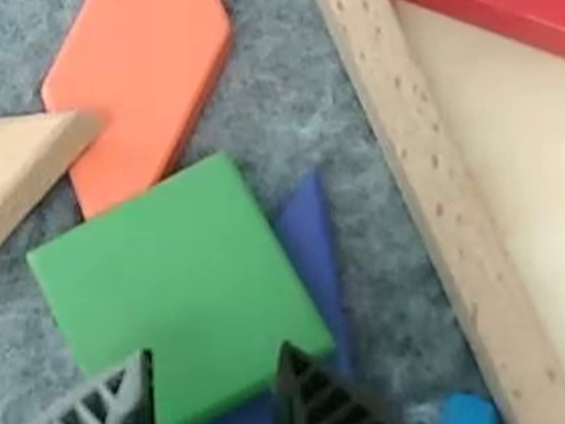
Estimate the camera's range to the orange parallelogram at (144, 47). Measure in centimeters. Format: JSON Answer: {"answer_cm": 15.8}
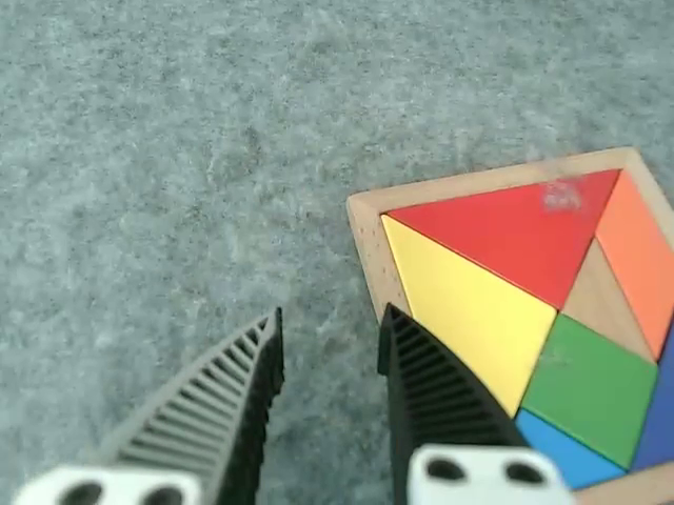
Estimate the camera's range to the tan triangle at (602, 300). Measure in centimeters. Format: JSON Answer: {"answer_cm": 16.8}
